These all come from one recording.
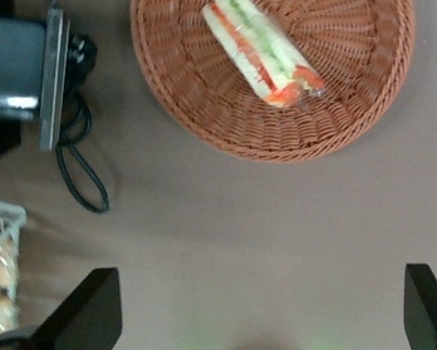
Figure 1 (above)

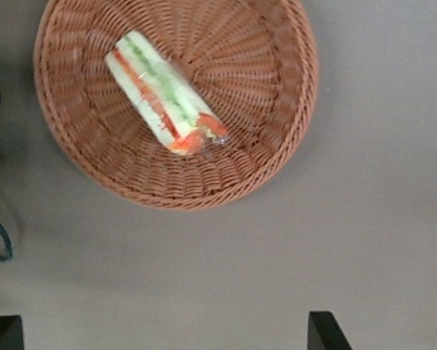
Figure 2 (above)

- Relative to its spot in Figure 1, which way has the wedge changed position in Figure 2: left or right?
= left
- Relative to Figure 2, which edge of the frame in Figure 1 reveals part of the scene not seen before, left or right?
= left
